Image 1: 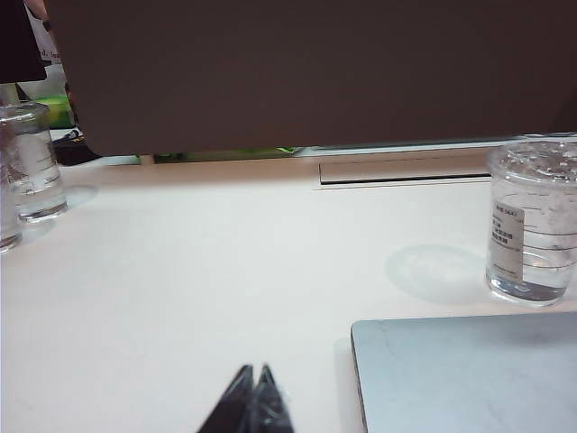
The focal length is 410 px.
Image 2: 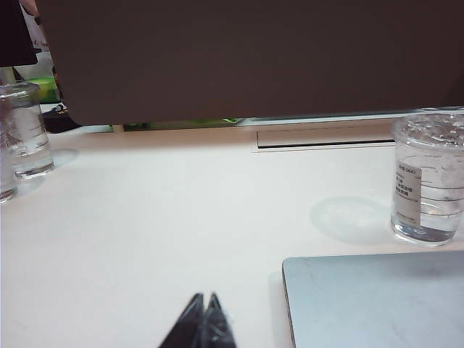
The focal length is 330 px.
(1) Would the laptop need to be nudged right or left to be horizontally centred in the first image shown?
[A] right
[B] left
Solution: [B]
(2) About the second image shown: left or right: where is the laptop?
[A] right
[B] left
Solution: [A]
